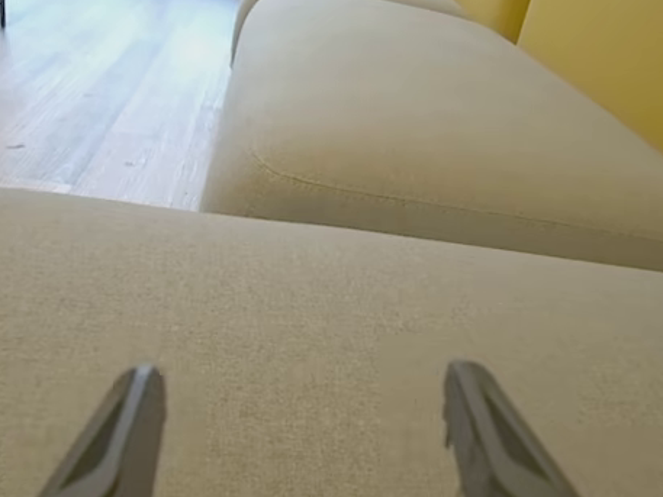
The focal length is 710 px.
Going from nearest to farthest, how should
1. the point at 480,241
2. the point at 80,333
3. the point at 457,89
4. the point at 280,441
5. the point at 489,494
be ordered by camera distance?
the point at 489,494 → the point at 280,441 → the point at 80,333 → the point at 480,241 → the point at 457,89

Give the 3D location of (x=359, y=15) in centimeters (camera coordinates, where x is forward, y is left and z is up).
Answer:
(136.0, -5.0, 42.6)

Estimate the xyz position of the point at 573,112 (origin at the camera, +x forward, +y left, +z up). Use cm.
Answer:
(101.0, -33.1, 18.4)

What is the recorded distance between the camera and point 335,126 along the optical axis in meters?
0.72

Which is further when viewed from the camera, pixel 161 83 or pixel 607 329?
pixel 161 83

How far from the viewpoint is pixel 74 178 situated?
1337mm

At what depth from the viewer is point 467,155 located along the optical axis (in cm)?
72.1

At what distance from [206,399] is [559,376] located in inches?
6.73

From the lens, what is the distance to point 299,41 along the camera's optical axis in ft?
3.52

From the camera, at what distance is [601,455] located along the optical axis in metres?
0.29

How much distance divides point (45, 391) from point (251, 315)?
107 millimetres

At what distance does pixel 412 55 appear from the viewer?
110.1cm

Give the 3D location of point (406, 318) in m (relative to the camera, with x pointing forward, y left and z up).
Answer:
(0.367, -0.039, -0.036)

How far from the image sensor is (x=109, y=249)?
0.39 m

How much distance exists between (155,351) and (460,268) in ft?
0.69

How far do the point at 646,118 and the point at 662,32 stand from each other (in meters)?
0.13

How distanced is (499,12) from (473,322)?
5.118 feet

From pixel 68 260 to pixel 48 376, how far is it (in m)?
0.10

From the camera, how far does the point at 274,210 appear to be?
652 mm

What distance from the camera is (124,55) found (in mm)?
2152

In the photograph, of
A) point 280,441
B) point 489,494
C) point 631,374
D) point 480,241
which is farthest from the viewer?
point 480,241

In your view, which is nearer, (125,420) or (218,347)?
(125,420)

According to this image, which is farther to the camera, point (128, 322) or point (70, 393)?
point (128, 322)
